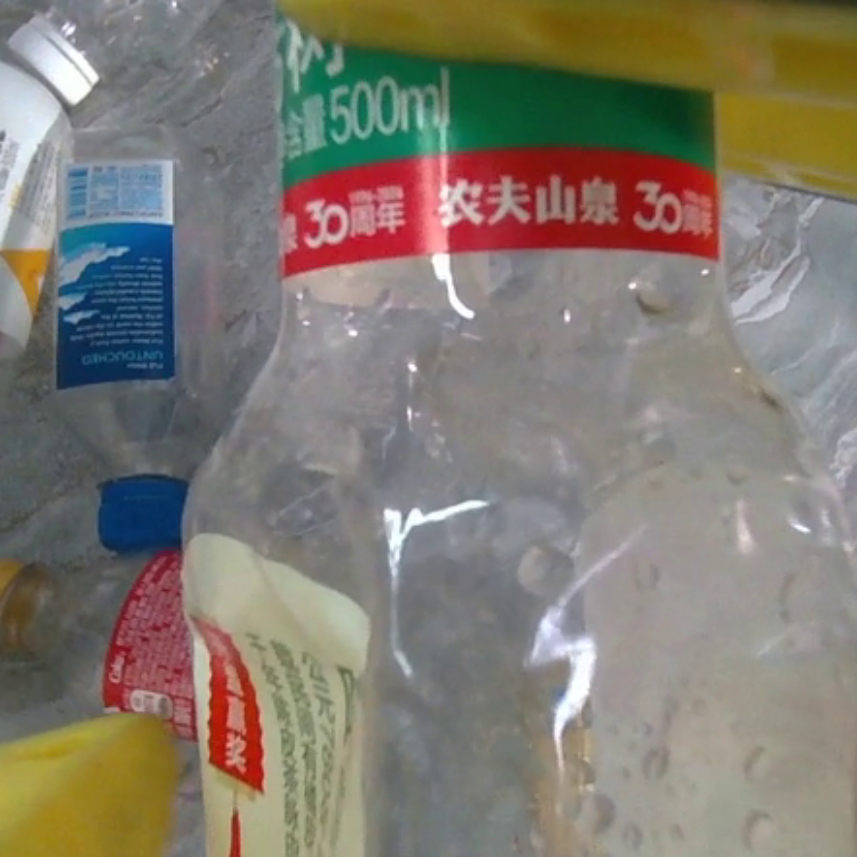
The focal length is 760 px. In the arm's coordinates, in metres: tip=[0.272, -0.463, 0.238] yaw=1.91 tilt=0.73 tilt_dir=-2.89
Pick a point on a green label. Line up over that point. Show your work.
Green label: at (357, 105)
Where the gripper would land: (508, 752)
Gap right in the picture ≈ -0.015 m
Gap up in the picture ≈ 0.050 m
Picture right, in the arm's axes = (cos(yaw), sin(yaw)) = (cos(1.91), sin(1.91)) = (-0.333, 0.943)
Picture up, in the arm's axes = (-sin(yaw), cos(yaw)) = (-0.943, -0.333)
Move = gap right * picture right + gap up * picture up = -0.015 * (-0.333, 0.943) + 0.050 * (-0.943, -0.333) = (-0.042, -0.031) m
Goal = tip + move = (0.272, -0.463) + (-0.042, -0.031) = (0.230, -0.494) m
Distance to move = sqrt((-0.042)^2 + (-0.031)^2) = 0.052 m
Lined up already (within 0.02 m)? 0.052 >= 0.02, so no
